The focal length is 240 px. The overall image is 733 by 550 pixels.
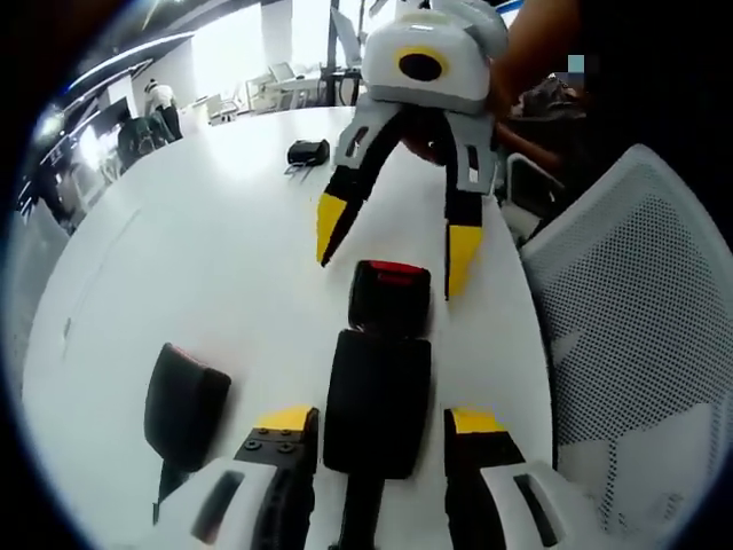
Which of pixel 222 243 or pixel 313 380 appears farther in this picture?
pixel 222 243

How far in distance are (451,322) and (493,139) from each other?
0.13 meters

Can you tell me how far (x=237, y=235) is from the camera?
0.647ft

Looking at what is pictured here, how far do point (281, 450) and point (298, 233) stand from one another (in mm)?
176

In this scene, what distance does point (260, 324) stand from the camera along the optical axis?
0.495ft

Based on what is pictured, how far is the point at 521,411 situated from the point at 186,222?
0.37 m

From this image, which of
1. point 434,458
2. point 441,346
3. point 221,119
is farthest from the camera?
point 221,119

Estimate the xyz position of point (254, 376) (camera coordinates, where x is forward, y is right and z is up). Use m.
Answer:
(0.131, -0.078, -0.051)

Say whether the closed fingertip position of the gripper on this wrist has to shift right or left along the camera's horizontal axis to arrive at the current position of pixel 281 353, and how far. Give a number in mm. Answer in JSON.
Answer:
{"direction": "left", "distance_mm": 65}

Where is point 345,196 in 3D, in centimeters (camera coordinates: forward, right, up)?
(14.2, -2.1, 6.1)

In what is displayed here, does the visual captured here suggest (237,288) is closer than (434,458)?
No

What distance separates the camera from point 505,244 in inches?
8.20

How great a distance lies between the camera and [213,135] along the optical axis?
15.87 inches

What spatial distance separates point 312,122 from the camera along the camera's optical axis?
38.9 cm

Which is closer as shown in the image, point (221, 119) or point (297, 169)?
point (297, 169)

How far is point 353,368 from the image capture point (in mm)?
112

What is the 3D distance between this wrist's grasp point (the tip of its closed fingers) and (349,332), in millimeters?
43

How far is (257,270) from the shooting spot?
6.90 inches

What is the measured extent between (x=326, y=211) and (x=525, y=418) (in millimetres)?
188

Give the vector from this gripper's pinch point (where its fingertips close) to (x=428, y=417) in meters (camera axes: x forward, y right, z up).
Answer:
(0.010, 0.025, -0.013)

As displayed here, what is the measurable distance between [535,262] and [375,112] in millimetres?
194

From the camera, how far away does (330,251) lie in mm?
160

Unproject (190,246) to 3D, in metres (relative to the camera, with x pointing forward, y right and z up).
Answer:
(0.188, -0.191, 0.048)

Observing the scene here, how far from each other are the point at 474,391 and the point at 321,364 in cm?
9.7

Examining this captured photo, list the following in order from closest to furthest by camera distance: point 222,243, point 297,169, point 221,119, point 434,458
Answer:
point 434,458 → point 222,243 → point 297,169 → point 221,119

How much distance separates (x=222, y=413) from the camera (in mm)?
115

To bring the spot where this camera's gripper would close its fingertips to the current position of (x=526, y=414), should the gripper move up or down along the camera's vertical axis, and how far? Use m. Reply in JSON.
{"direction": "down", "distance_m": 0.021}
